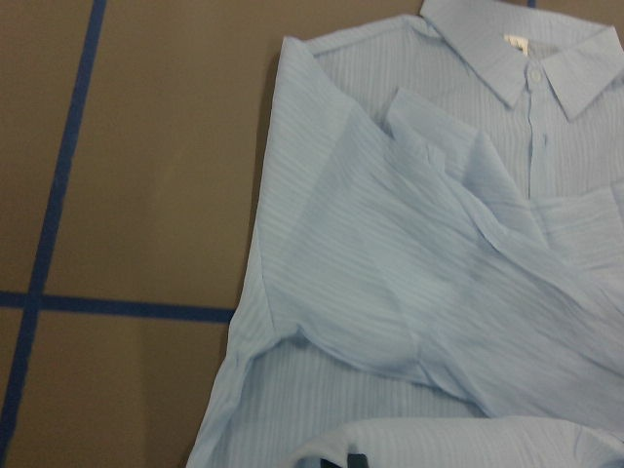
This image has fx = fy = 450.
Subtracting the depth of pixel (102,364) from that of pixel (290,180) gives 2.4 in.
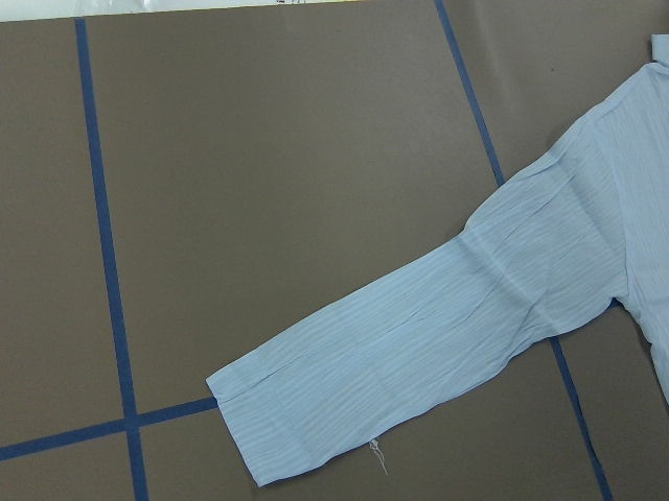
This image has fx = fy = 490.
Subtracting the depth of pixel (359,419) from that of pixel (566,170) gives 4.6 in.
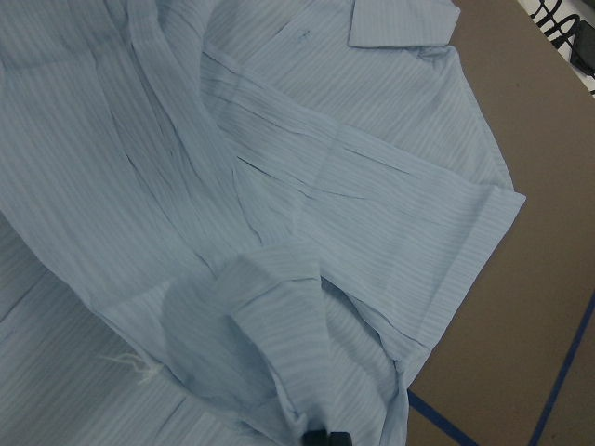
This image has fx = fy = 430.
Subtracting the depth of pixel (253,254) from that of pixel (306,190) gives 3.6 in.
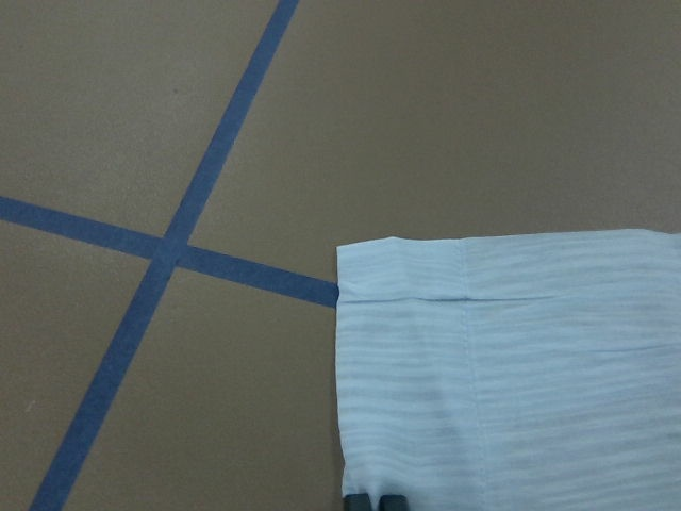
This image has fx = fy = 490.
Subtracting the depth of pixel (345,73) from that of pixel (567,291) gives -1.9 in.
